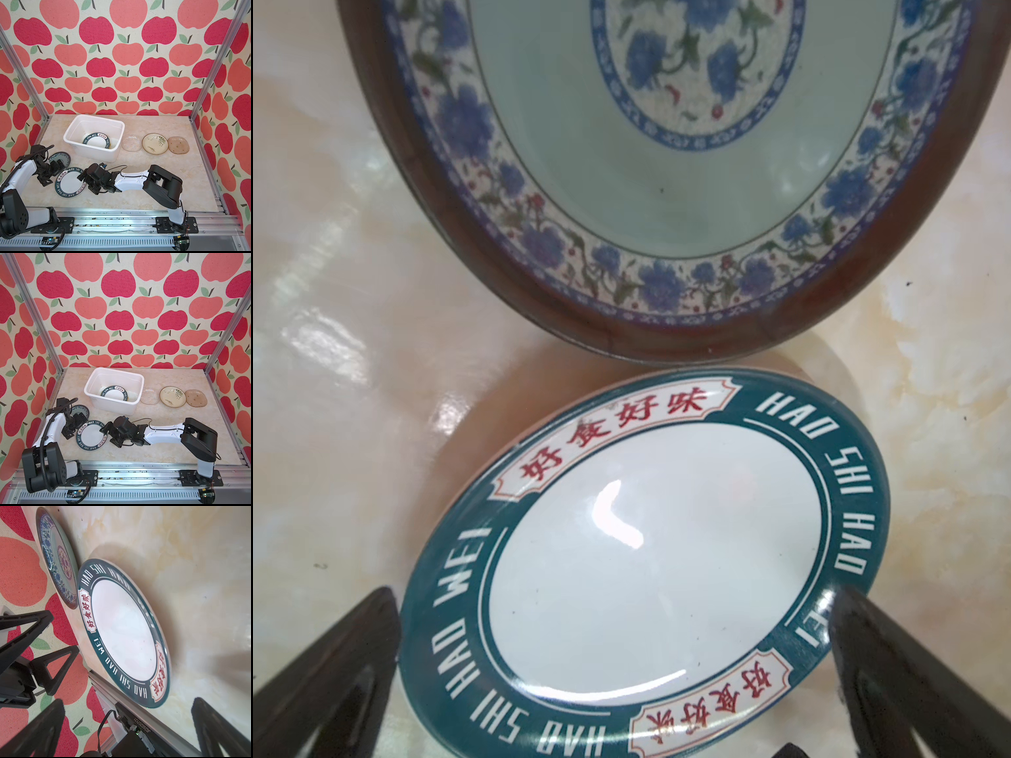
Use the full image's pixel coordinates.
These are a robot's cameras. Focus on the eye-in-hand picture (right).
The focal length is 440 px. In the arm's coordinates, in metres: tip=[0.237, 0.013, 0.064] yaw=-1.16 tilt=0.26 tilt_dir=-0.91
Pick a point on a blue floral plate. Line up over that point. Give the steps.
Blue floral plate: pixel (676, 174)
Spot straight below the gripper: (571, 470)
Error right in the image ≈ 0.031 m
Error up in the image ≈ 0.079 m
Image right, in the arm's axes = (cos(yaw), sin(yaw)) = (cos(-1.16), sin(-1.16)) = (0.399, -0.917)
Image up, in the arm's axes = (-sin(yaw), cos(yaw)) = (0.917, 0.399)
Move = error right * image right + error up * image up = 0.031 * (0.399, -0.917) + 0.079 * (0.917, 0.399) = (0.085, 0.003) m
Goal = tip + move = (0.237, 0.013) + (0.085, 0.003) = (0.322, 0.016) m
Distance to move = sqrt(0.085^2 + 0.003^2) = 0.085 m
Lined up before the move (within 0.02 m)? 0.085 >= 0.02, so no
